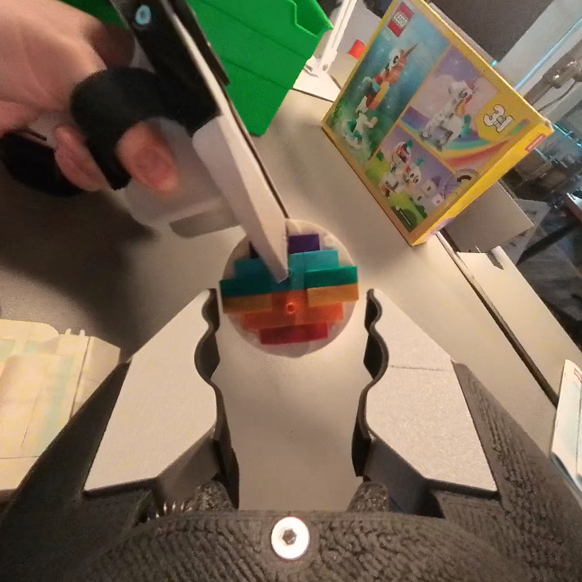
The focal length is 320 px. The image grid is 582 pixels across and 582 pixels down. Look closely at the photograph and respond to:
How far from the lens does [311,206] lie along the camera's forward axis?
0.299 m

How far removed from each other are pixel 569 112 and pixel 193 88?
596.1cm

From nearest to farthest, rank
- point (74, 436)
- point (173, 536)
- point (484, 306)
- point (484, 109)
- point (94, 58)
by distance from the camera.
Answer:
point (173, 536), point (74, 436), point (94, 58), point (484, 109), point (484, 306)

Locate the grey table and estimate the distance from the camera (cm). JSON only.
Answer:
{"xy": [291, 423], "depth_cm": 16.5}

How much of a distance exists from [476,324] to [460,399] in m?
0.291

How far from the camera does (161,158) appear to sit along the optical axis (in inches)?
5.17

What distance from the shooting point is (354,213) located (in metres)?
0.332

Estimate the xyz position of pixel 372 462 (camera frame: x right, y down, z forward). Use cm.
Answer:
(1.9, 4.0, 6.9)

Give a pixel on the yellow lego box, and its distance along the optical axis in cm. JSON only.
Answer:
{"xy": [434, 118], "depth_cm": 31.3}

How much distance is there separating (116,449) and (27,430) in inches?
1.88

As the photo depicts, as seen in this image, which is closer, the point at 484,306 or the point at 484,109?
the point at 484,109

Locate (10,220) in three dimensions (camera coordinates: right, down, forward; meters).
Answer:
(-0.137, -0.033, 0.159)

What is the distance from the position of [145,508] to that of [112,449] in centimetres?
1.6

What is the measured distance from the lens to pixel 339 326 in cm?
14.1

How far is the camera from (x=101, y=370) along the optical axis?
110 millimetres

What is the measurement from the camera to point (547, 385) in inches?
12.75

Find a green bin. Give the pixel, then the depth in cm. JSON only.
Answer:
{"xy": [254, 36], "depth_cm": 24.4}

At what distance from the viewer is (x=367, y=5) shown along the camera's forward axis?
1.309 meters

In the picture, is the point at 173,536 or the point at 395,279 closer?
the point at 173,536

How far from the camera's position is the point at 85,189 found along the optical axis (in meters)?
0.172
